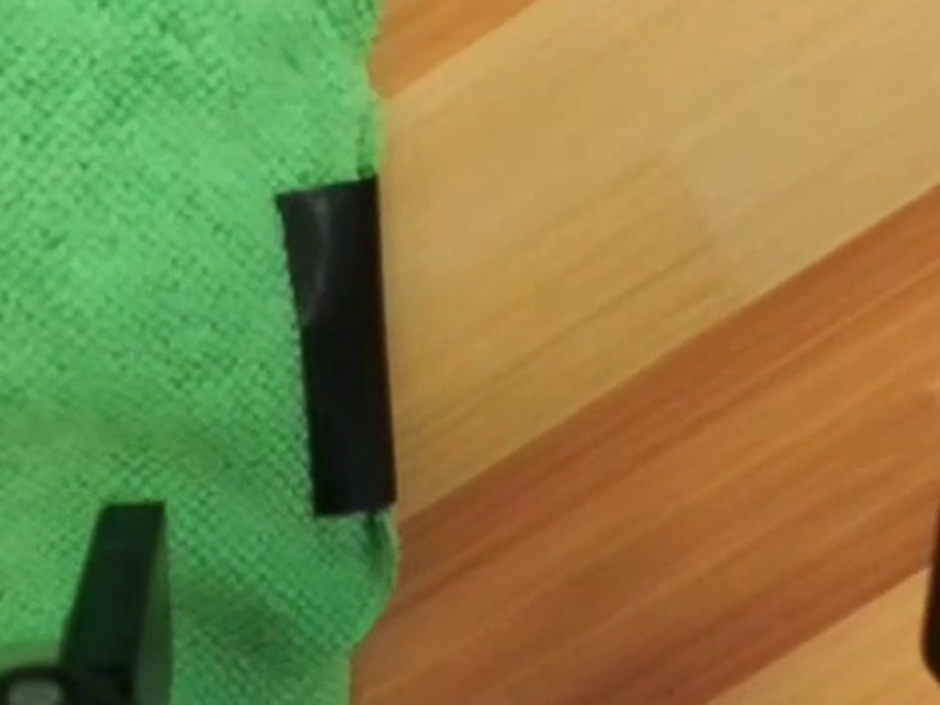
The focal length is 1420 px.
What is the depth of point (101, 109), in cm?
19.3
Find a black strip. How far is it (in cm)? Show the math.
Pixel: (331, 213)
Edge pixels: (326, 187), (364, 513)
Apparent size = sqrt((364 - 326)**2 + (513 - 187)**2) = 328 px
Physical size ~ 5.0 cm
Depth = focal length * physical size / apparent size = 1420 * 5.0 / 328 = 21.6 cm
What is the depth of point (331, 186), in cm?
20.5
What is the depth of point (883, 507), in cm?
23.7
